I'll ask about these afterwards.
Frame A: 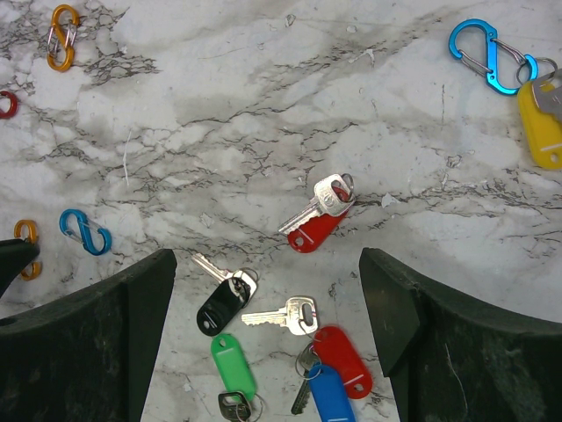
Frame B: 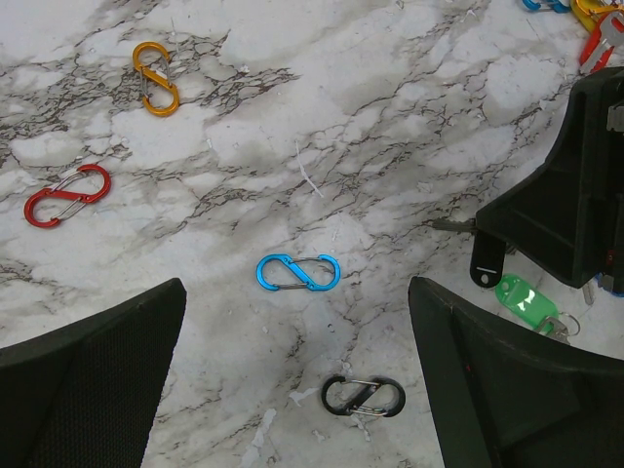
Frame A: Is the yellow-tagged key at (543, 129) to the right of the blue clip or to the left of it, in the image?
Right.
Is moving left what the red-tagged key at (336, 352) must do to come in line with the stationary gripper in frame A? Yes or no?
Yes.
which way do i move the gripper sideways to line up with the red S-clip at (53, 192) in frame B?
Left.
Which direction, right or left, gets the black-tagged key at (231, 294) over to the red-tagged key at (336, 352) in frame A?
Right.
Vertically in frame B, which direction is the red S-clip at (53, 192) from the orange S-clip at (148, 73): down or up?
Down.
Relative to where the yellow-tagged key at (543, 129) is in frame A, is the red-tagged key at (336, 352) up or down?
Down.
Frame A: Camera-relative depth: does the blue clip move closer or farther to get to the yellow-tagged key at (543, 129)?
Closer.
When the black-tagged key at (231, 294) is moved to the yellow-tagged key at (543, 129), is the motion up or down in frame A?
Up.
